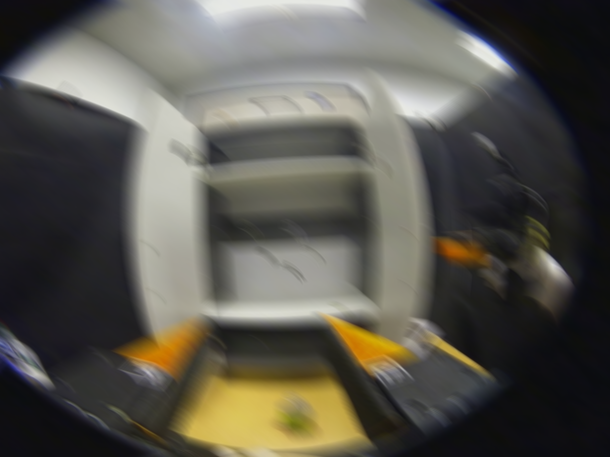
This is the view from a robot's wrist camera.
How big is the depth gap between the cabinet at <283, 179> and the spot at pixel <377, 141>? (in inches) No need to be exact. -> ~8 in
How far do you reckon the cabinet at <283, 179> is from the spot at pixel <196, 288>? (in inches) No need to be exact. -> ~17 in
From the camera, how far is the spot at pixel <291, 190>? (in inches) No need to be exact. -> ~30 in
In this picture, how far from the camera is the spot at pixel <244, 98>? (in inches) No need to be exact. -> ~20 in
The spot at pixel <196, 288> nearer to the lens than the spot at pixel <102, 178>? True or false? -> True
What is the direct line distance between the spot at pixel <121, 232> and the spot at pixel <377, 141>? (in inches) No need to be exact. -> ~43 in
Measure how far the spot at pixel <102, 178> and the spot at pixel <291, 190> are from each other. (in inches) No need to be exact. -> ~34 in
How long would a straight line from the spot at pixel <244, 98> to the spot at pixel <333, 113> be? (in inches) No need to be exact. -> ~11 in
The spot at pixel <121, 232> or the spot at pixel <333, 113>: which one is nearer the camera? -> The spot at pixel <333, 113>
